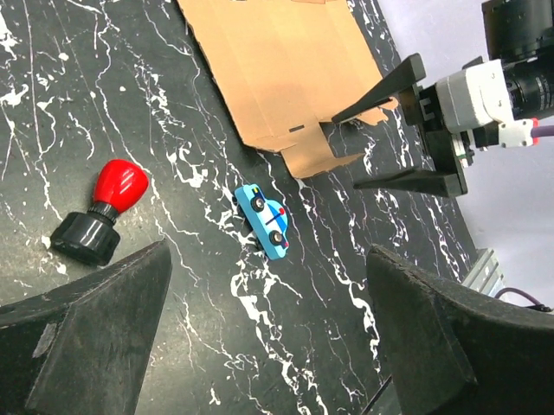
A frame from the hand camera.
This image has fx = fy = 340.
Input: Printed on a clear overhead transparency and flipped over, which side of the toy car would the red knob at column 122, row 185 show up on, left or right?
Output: right
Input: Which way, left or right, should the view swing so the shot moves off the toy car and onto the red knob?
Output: left
